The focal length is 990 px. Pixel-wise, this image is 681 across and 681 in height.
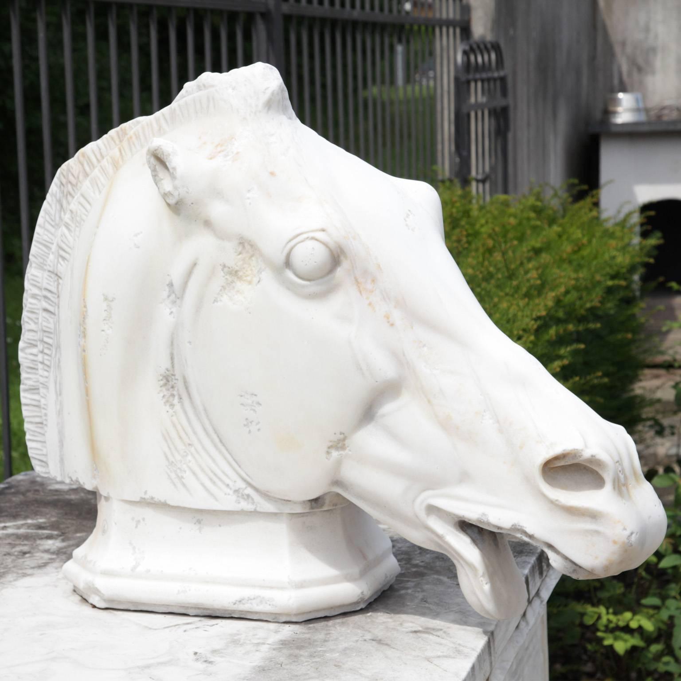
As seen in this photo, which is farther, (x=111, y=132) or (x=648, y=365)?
(x=648, y=365)

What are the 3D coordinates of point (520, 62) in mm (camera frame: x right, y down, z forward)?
(1240, -1912, 6809)

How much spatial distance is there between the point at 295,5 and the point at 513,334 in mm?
1701

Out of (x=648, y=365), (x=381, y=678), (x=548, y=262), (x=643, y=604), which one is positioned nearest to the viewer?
(x=381, y=678)

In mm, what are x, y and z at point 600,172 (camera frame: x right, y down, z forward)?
(2327, -1508, 8867)

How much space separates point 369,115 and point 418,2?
113cm

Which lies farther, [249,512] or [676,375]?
[676,375]

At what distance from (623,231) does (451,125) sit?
1313 mm

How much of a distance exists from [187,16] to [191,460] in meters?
2.16

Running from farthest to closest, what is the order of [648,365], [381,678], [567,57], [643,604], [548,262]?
[567,57], [648,365], [548,262], [643,604], [381,678]

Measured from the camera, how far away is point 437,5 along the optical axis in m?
5.52

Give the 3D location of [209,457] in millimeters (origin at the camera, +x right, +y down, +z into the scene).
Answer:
(-197, 176, 1488)

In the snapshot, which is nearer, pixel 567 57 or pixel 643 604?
pixel 643 604

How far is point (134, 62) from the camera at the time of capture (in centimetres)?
307

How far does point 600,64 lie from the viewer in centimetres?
970

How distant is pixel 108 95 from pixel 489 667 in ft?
25.3

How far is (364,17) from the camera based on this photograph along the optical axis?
14.5 feet

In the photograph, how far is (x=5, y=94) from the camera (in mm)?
7938

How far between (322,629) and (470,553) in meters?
0.28

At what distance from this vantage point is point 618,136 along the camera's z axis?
8.67 metres

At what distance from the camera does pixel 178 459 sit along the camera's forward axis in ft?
4.91

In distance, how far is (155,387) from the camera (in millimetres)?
1489

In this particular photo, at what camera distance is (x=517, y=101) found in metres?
6.80
